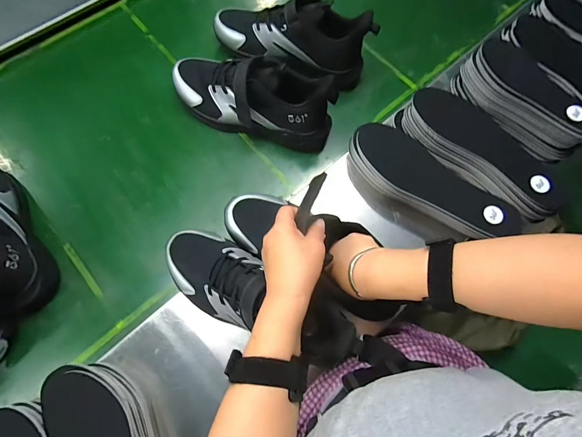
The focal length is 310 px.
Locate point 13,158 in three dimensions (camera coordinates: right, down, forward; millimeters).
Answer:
(-468, -100, 514)

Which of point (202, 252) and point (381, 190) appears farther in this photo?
point (381, 190)

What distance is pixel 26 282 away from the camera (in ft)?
1.35

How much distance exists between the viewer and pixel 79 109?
56.4 cm

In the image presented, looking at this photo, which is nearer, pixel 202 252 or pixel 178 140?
pixel 202 252

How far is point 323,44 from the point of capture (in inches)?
20.56

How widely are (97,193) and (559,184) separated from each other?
164.4cm

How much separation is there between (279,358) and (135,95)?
0.55 metres

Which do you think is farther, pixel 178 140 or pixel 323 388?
pixel 178 140

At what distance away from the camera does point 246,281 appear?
0.36 m

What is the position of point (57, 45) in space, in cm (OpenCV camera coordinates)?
(-46.1, -34.1, 60.4)

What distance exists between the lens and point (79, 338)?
17.39 inches

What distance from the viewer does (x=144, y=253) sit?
0.49 meters

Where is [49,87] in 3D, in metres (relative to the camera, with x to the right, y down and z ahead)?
(-0.453, -0.245, 0.573)

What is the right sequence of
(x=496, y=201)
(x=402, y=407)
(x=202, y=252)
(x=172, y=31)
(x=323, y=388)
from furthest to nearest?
(x=172, y=31)
(x=496, y=201)
(x=202, y=252)
(x=323, y=388)
(x=402, y=407)

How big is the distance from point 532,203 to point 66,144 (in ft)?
2.51

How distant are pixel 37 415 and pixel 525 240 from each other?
513mm

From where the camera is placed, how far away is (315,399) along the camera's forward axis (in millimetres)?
354

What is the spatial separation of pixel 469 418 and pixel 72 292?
1.693 feet

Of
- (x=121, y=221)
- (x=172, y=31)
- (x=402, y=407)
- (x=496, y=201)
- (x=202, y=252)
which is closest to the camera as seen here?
(x=402, y=407)

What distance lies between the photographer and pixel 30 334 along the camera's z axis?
0.43 meters

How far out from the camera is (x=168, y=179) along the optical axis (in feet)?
1.73

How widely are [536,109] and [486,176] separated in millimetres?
123
